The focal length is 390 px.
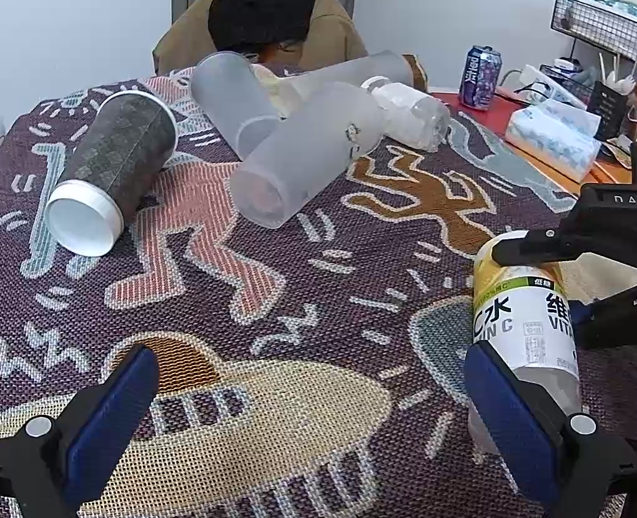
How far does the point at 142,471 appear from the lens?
6.18 inches

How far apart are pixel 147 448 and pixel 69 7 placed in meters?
1.76

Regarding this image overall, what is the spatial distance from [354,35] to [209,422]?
968mm

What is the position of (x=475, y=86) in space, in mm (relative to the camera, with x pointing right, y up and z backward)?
(281, 302, -592)

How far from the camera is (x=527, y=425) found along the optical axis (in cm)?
7.5

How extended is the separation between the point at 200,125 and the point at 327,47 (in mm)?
583

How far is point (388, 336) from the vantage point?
0.24 metres

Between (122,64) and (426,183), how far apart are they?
1.62 meters

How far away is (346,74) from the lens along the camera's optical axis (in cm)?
45.6

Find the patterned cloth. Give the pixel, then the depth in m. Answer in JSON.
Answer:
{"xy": [248, 338], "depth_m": 0.227}

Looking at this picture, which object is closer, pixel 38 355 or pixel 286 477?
pixel 286 477

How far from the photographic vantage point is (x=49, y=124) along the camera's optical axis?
1.247 feet

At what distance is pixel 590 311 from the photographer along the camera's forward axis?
0.22m

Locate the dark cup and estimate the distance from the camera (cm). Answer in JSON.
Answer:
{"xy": [110, 176], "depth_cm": 24.6}

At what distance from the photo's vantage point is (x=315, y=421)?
0.641 feet

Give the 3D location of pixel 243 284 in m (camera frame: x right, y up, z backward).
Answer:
(-0.051, -0.017, -0.257)

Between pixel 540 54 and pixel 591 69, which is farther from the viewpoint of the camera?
pixel 540 54

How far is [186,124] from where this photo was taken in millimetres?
445

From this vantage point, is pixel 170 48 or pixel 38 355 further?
pixel 170 48

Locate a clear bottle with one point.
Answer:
(410,114)
